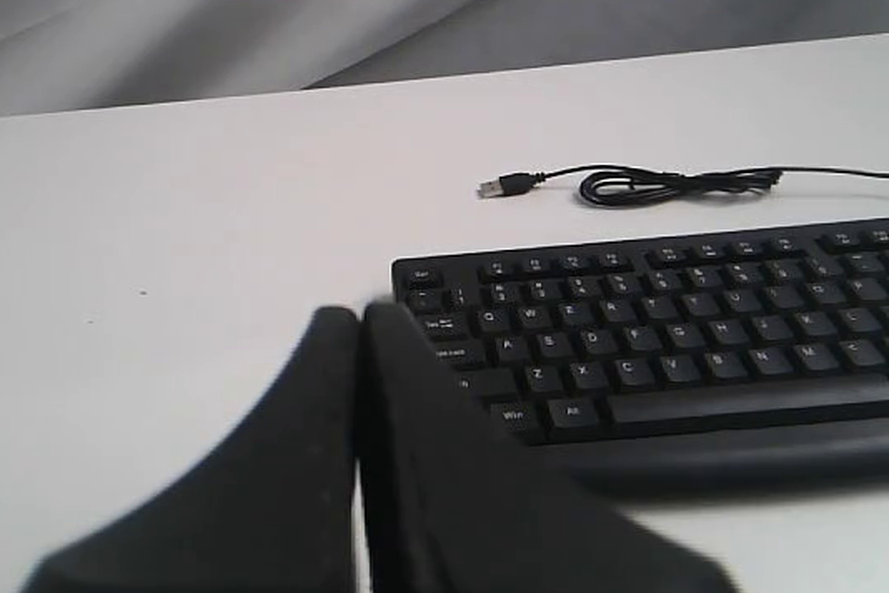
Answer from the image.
The distance separating the wide flat black plastic keyboard located at 673,333 from the fingertips is 28.8 cm.
